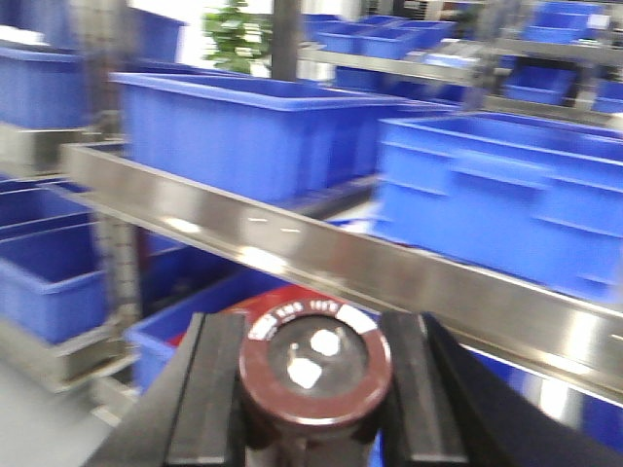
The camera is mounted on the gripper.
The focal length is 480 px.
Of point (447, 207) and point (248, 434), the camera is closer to point (248, 434).
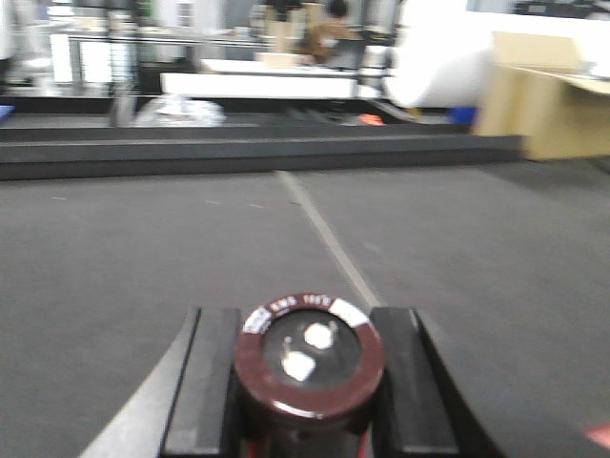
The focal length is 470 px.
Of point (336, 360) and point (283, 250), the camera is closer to point (336, 360).
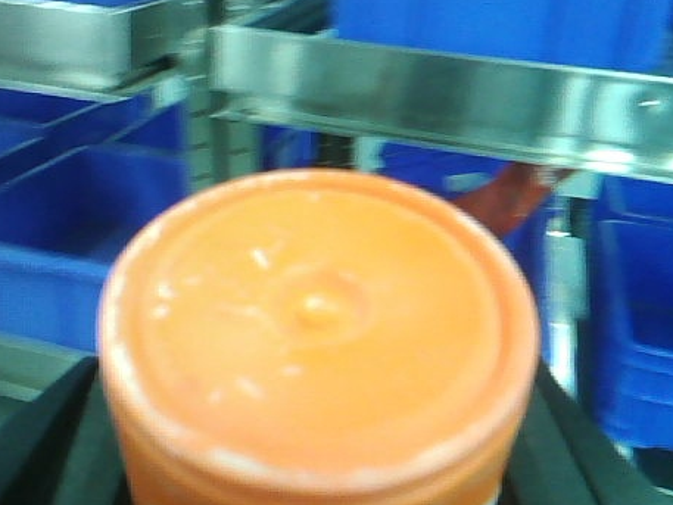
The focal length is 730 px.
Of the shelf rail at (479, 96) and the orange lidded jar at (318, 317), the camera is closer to the orange lidded jar.
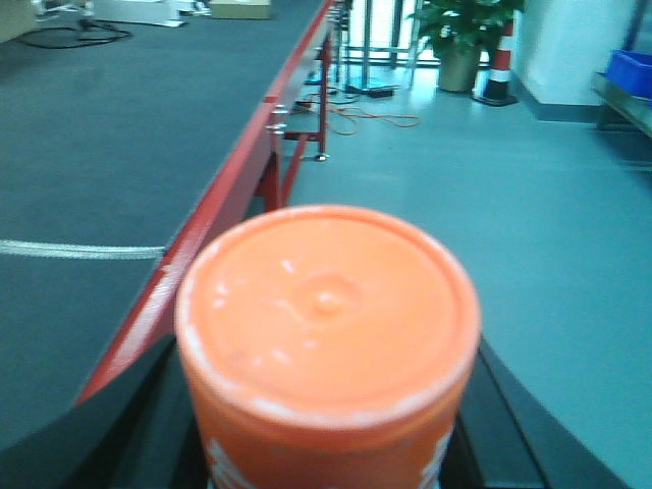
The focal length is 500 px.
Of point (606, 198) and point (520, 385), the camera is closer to point (520, 385).
